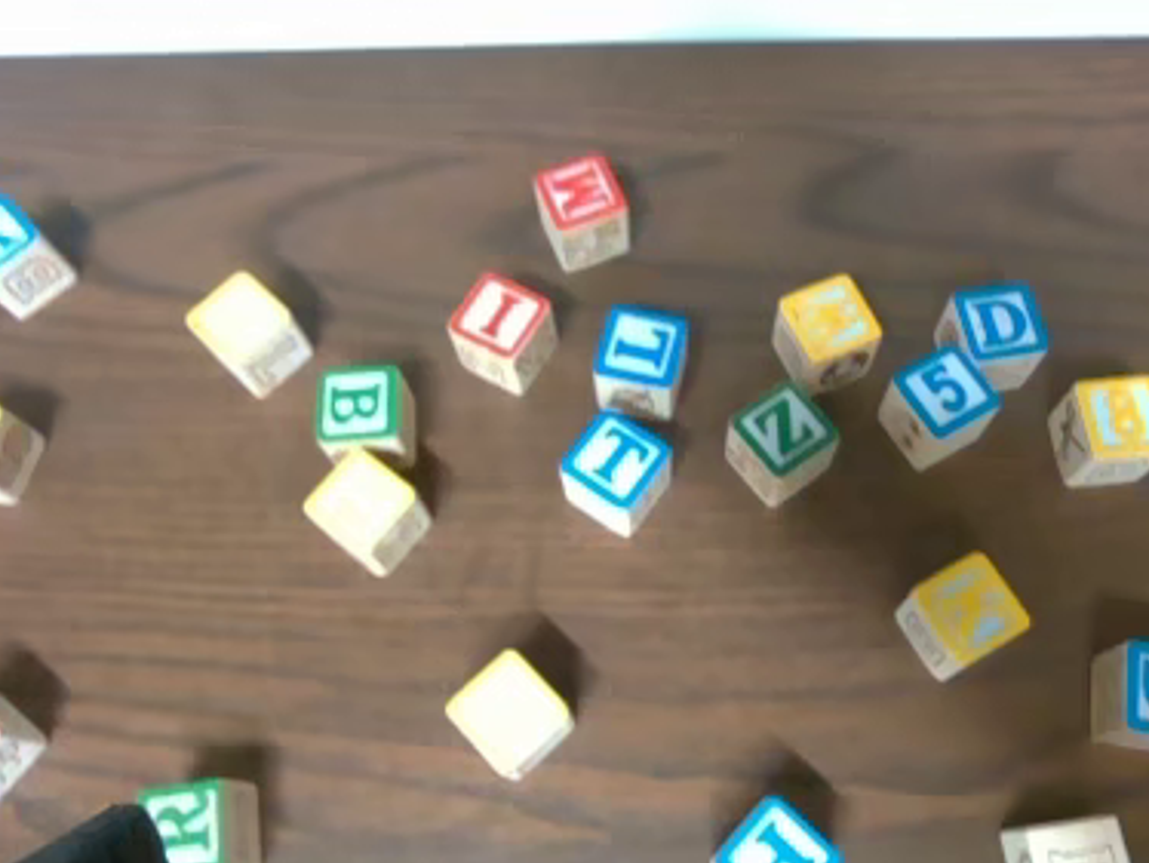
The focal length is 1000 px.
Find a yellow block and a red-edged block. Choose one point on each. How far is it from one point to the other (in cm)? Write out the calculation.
Yellow block: pixel (508, 710), depth ≈ 32.8 cm
Red-edged block: pixel (499, 324), depth ≈ 37.7 cm
Difference in the image plane ≈ 13.7 cm
Depth difference = 37.7 − 32.8 = 4.9 cm
Distance = √(difference in the image plane² + depth difference²) = √(13.7² + 4.9²) = 14.5 cm
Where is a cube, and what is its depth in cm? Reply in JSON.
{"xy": [778, 861], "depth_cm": 31.0}
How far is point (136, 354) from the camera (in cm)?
41.0
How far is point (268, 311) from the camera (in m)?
0.380
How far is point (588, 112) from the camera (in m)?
0.449
